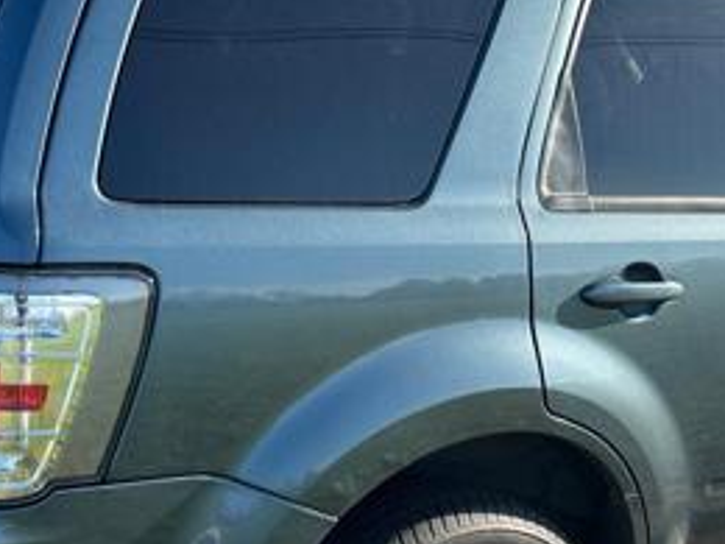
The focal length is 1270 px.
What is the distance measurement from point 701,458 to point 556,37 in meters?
1.00

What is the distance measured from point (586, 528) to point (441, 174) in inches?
35.8

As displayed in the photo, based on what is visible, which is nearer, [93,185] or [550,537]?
[93,185]

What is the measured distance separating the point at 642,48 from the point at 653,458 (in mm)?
931

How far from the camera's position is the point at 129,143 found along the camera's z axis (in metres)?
2.18

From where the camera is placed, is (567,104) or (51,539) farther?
(567,104)

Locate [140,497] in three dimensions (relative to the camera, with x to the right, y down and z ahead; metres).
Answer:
(-0.37, 0.38, 2.12)

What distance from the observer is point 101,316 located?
6.79ft

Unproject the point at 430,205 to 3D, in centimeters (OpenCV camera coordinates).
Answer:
(13, -13, 245)

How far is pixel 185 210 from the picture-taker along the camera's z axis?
7.18 ft

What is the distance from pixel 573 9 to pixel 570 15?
16 millimetres

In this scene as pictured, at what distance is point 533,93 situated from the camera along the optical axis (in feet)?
8.64

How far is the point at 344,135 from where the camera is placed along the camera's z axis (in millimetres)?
2391

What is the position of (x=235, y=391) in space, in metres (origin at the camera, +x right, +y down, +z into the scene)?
(-0.21, 0.21, 2.18)

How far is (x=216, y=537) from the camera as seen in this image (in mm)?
2175

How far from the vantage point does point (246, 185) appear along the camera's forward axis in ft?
7.44

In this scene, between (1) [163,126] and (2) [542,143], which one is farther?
(2) [542,143]

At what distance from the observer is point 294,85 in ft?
7.71

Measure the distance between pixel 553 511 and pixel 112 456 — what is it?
1.12 m

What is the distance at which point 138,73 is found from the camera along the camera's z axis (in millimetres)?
2207

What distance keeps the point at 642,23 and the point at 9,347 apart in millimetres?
1623
